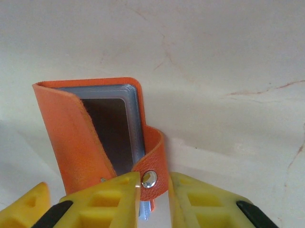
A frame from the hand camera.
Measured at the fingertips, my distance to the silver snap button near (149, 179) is 0.6 cm.
